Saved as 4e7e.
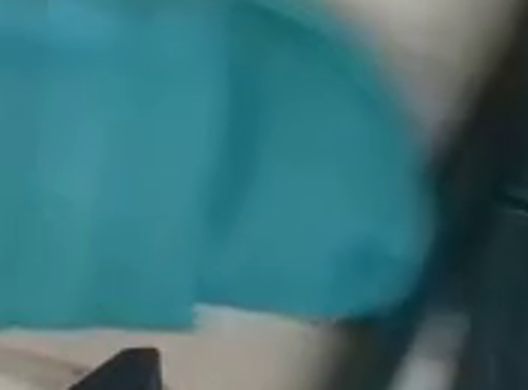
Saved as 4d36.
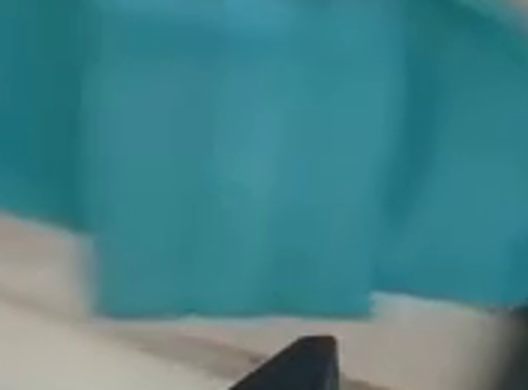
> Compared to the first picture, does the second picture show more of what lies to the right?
no
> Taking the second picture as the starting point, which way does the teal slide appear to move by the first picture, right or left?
left
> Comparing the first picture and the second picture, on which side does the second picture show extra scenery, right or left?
left
